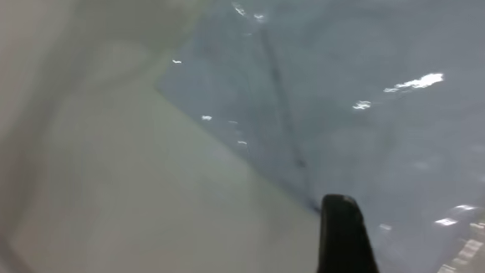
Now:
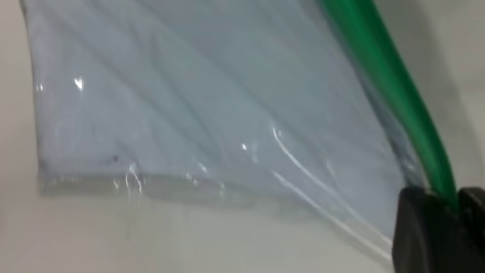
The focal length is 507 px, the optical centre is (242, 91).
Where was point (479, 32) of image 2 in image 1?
out of view
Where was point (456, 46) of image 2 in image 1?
out of view
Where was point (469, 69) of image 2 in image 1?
out of view
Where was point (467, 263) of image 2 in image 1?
on the gripper
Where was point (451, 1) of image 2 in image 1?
out of view
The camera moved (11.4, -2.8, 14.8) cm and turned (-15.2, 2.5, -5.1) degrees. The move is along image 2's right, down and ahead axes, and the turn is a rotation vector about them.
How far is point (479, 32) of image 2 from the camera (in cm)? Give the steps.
In image 1: out of view, so can't triangulate
Depth by eye ≈ 15.1 cm
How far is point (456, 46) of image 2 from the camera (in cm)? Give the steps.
In image 1: out of view, so can't triangulate
Depth by eye ≈ 15.3 cm
